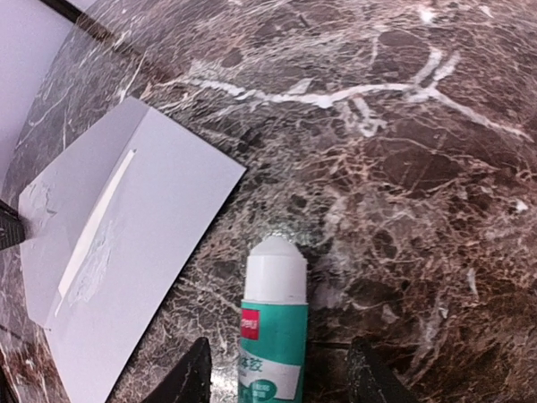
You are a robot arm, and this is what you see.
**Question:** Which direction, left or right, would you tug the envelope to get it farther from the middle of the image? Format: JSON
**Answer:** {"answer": "left"}

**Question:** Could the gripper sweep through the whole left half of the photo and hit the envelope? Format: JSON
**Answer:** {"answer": "yes"}

